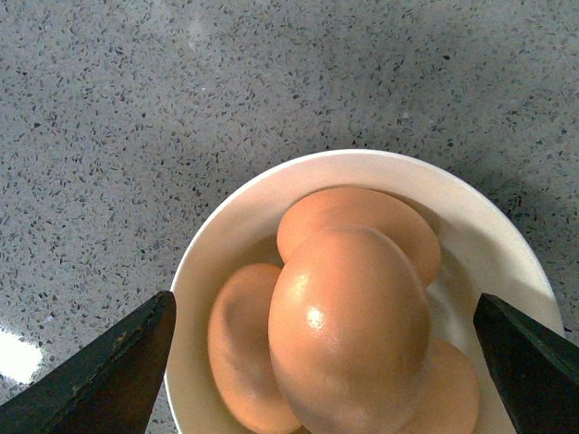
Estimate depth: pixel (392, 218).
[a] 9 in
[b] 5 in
[b]
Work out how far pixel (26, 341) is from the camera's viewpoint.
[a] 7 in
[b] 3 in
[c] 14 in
[a]
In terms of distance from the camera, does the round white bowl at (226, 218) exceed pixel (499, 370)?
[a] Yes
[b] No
[a]
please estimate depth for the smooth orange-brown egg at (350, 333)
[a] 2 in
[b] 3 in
[b]
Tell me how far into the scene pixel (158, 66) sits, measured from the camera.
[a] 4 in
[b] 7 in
[b]
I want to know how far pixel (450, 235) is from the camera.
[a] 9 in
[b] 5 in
[b]
